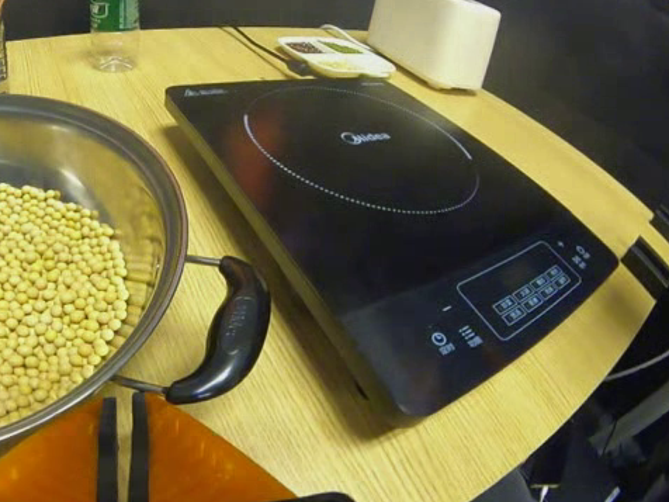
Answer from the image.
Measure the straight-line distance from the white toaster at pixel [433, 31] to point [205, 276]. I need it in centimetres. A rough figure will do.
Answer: 57 cm
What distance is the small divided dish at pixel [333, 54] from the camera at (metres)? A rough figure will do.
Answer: 0.63 m
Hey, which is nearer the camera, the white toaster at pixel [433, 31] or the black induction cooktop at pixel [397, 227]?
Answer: The black induction cooktop
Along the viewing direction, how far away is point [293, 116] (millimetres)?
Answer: 367 mm
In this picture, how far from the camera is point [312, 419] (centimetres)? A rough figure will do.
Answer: 22 cm
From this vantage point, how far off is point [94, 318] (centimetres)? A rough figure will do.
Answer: 20 cm
